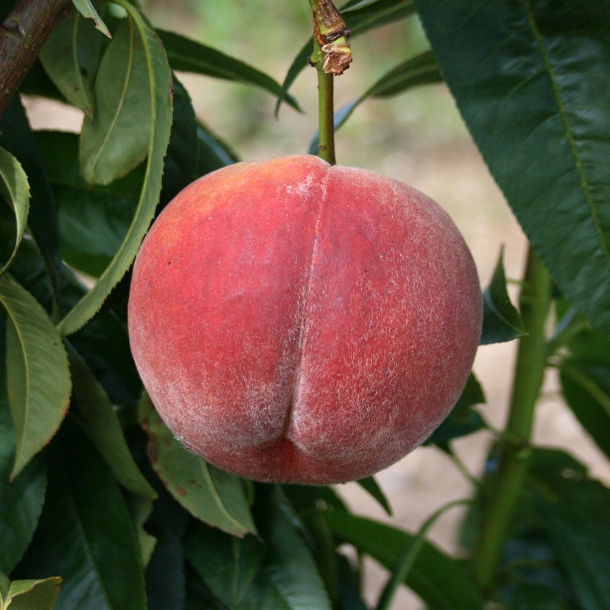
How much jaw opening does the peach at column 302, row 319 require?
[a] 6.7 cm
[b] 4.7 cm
[a] 6.7 cm

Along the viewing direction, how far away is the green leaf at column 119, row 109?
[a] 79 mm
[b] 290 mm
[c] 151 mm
[b] 290 mm

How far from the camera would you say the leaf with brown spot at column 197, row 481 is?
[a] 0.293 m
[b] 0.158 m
[a] 0.293 m

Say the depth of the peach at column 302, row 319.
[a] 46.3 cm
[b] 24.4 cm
[b] 24.4 cm

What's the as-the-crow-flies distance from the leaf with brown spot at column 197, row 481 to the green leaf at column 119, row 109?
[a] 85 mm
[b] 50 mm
[a] 85 mm

